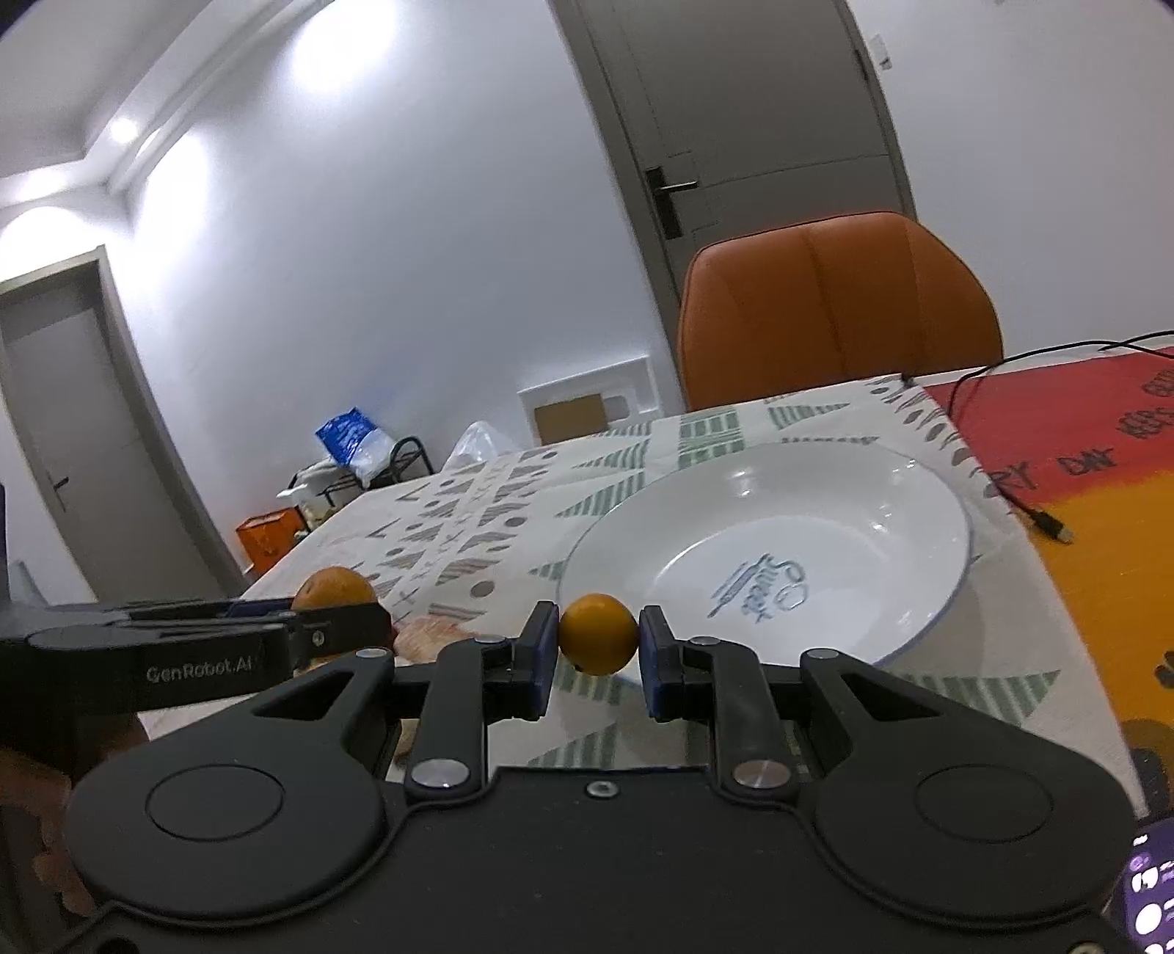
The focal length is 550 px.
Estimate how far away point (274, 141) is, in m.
1.59
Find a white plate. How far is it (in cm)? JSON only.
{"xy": [844, 514], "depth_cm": 29.2}
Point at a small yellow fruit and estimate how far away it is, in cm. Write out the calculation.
Location: (596, 633)
Endpoints: (598, 593), (598, 676)
Apparent span = 676 − 593 = 83 px
Actual span ≈ 2.0 cm
Depth = focal length × actual span ÷ apparent span = 550 × 2.0 ÷ 83 = 13.3 cm
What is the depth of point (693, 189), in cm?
148.1
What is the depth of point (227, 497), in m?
2.44
